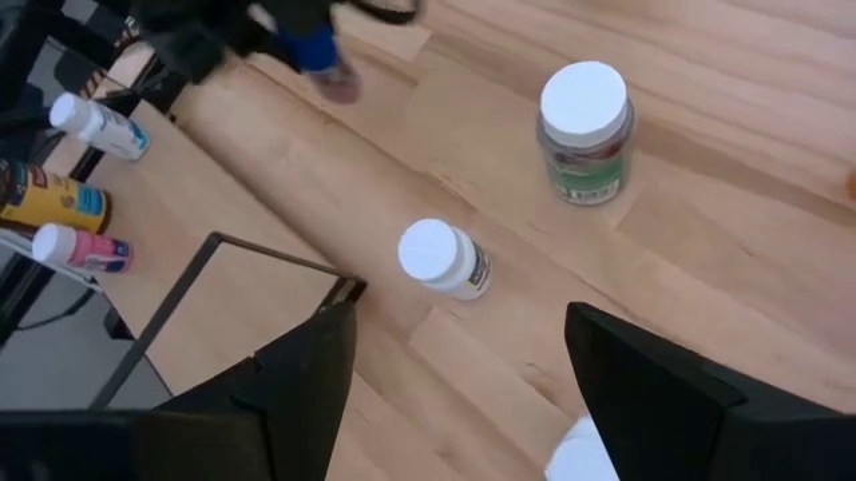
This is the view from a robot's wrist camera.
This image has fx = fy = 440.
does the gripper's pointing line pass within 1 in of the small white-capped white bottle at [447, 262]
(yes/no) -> no
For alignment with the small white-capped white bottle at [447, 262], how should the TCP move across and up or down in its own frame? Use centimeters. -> Go 0.5 cm right and 5.8 cm down.
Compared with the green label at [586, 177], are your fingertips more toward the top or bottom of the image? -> The fingertips are nearer the bottom of the image than the green label at [586, 177].
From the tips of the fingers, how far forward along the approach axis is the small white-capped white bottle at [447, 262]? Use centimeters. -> It's 17.4 cm.
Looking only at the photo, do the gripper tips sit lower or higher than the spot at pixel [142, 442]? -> The gripper tips are higher in the photo.
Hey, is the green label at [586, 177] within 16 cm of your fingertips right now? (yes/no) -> no
